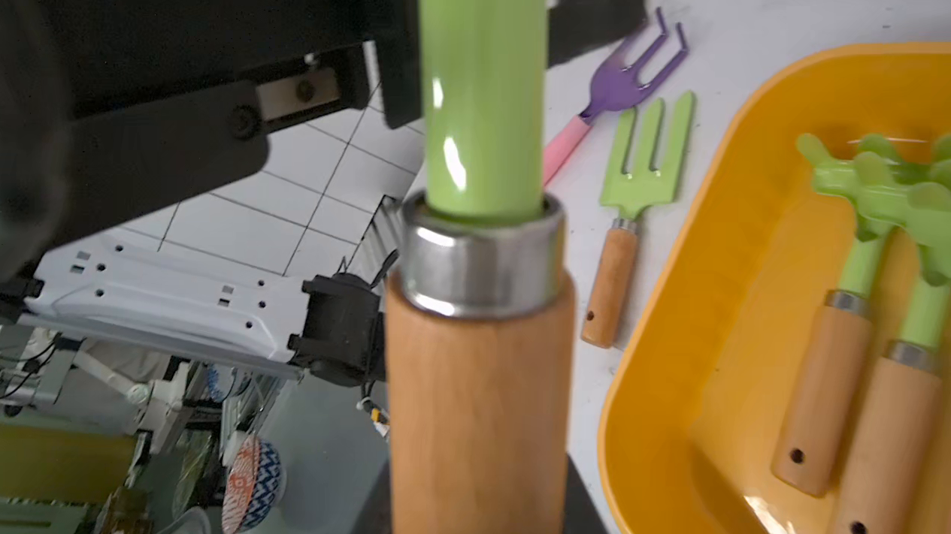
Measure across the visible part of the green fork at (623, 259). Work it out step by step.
Physical size ≈ 19.1 cm
Edges: (604, 347), (660, 99)
Size in the image = √((660 - 604)² + (347 - 99)²) = 254 px
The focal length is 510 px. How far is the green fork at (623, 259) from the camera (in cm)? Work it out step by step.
Distance from the camera = focal length × physical size / size in the image = 510 × 19.1 / 254 = 38.4 cm
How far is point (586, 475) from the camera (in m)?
0.34
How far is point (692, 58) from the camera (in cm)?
40.9
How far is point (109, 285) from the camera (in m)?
0.41
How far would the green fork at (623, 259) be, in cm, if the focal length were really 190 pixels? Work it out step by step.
Distance from the camera = focal length × physical size / size in the image = 190 × 19.1 / 254 = 14.3 cm
